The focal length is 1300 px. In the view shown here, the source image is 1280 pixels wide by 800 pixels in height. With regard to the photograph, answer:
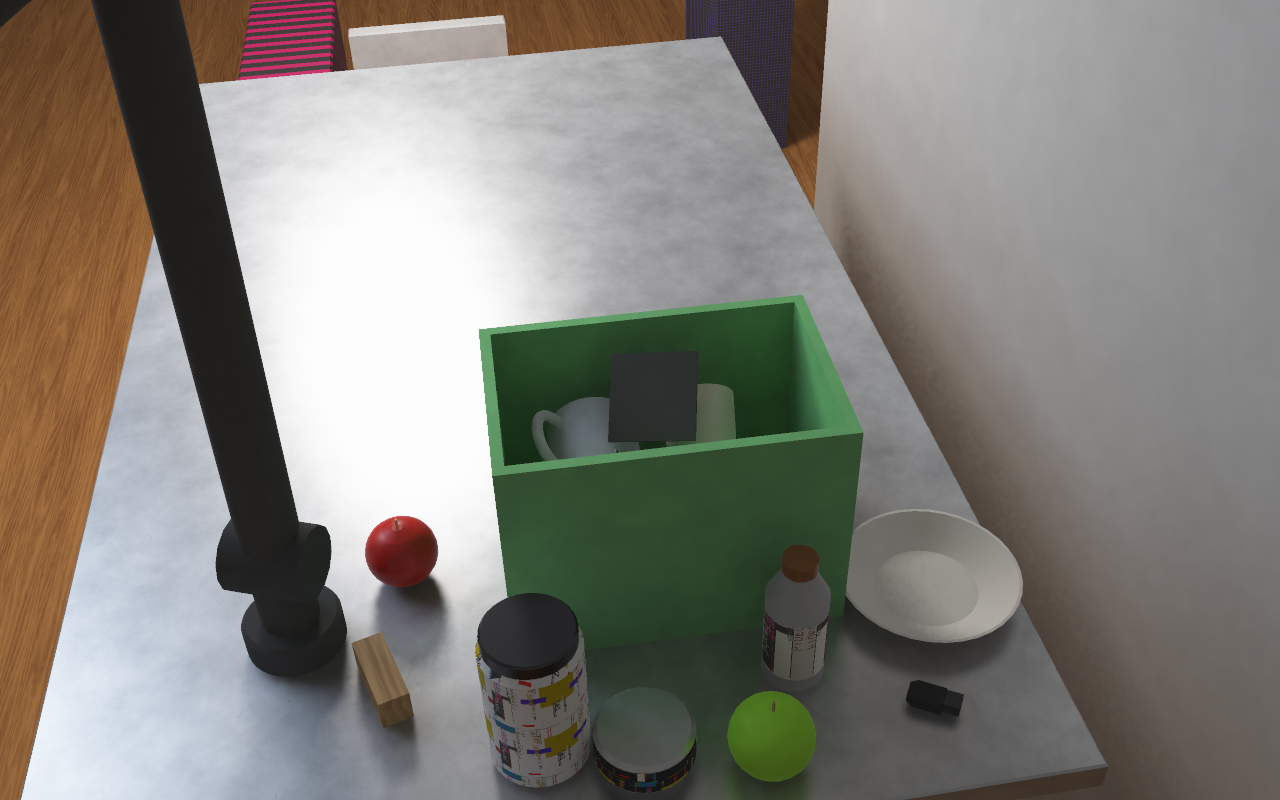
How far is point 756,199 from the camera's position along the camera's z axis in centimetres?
177.3

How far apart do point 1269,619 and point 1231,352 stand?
23.5 centimetres

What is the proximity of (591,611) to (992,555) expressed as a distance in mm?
385

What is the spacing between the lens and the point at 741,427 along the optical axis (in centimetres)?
128.2

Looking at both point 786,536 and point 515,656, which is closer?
point 515,656

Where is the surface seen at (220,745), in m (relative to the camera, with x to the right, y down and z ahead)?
(-0.352, 0.290, 1.094)

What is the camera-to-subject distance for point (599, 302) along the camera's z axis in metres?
1.59

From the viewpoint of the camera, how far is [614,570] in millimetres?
1107

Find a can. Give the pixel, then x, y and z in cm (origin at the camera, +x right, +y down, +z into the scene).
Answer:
(644, 740), at (0.4, 27.4, 104.6)

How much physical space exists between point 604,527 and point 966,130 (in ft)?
2.87

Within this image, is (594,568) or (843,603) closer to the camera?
(594,568)

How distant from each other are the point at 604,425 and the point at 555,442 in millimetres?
49

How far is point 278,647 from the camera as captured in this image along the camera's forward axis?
1130 mm

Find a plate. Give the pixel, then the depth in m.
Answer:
[932, 576], 1.220 m

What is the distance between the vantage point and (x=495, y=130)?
76.70 inches

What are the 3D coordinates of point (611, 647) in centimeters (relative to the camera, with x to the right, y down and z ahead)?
(-2.6, 22.2, 116.7)

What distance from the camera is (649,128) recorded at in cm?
194.2

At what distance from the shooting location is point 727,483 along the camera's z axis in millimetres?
1064
